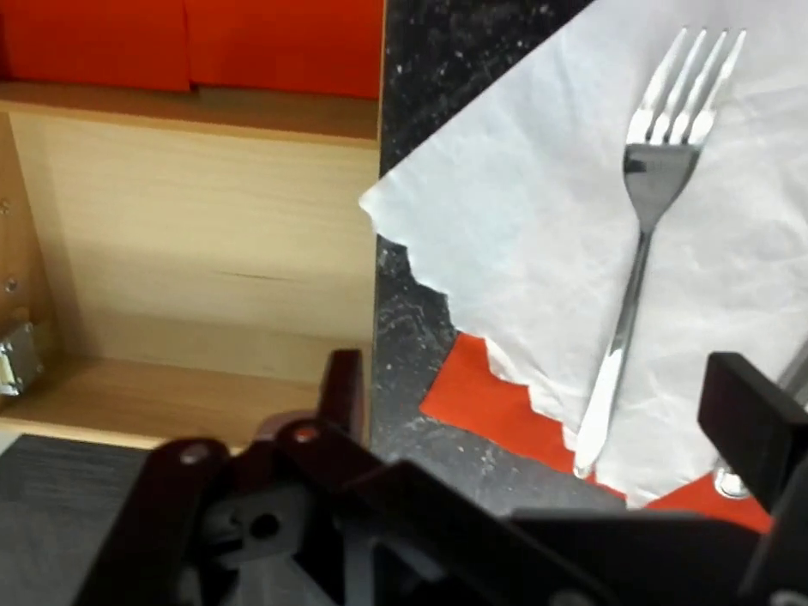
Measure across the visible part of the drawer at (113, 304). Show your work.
Actual span: about 22.7 cm
Edges: (109, 442), (121, 89)
Span in the image = sqrt((121 - 109)^2 + (442 - 89)^2) = 353 px
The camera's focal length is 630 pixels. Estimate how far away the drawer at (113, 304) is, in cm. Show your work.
Depth = focal length * actual span / span in the image = 630 * 22.7 / 353 = 40.5 cm
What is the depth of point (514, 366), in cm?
27.3
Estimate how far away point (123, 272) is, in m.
0.456
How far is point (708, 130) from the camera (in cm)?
22.1
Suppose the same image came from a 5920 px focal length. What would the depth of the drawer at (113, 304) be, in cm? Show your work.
Depth = focal length * actual span / span in the image = 5920 * 22.7 / 353 = 380.7 cm
